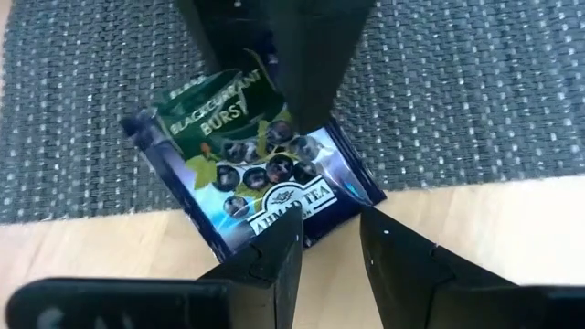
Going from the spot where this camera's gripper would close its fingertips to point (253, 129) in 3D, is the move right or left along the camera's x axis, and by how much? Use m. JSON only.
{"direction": "left", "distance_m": 0.025}

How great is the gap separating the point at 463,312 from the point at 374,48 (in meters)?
0.11

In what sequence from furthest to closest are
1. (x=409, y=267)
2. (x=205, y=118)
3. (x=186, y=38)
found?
(x=186, y=38) → (x=205, y=118) → (x=409, y=267)

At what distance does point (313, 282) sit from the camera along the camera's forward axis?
110 mm

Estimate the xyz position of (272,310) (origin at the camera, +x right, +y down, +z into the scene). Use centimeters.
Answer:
(-0.5, 3.2, 6.5)

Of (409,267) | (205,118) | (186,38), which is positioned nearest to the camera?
(409,267)

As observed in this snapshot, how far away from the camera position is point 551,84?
119 millimetres

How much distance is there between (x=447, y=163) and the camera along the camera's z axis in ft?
0.38

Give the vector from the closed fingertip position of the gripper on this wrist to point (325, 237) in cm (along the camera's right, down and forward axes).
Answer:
(0.2, 0.8, 0.4)

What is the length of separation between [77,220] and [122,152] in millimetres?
33

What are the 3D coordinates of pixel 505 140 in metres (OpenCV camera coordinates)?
(0.083, -0.011, 0.116)

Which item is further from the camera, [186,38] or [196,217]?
[186,38]

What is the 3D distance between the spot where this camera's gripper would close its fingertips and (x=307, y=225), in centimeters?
0.6

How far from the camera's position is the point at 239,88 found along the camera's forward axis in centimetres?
10.7

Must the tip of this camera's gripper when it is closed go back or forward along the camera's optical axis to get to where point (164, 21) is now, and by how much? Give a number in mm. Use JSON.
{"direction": "forward", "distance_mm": 26}

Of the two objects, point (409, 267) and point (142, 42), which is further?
point (142, 42)

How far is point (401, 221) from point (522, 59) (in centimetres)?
8.5

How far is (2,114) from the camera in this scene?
0.13m

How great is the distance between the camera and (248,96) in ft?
0.35

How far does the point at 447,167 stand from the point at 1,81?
19.9 centimetres

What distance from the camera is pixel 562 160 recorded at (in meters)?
0.11

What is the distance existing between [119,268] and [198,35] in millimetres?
94

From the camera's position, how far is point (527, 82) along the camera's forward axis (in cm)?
12.0

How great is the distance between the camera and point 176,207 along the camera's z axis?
119 mm

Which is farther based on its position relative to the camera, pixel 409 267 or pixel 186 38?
pixel 186 38

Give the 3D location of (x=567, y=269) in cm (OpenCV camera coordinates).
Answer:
(9.8, 3.7, 10.6)
